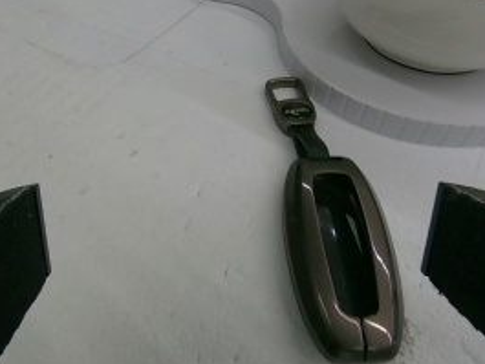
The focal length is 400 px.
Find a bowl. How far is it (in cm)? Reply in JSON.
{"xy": [452, 17], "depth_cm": 16.6}
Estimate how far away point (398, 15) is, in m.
0.180
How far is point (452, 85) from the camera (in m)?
0.211
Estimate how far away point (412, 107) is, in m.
0.202
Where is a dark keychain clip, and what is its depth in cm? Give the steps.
Pixel: (344, 273)
Opposite edges: (285, 226), (379, 212)
Size in pixels = √((379 - 285)² + (226 - 212)²) = 95 px
Actual size ≈ 3.8 cm
Distance from the camera = focal length · actual size / size in pixels = 400 · 3.8 / 95 = 16.0 cm
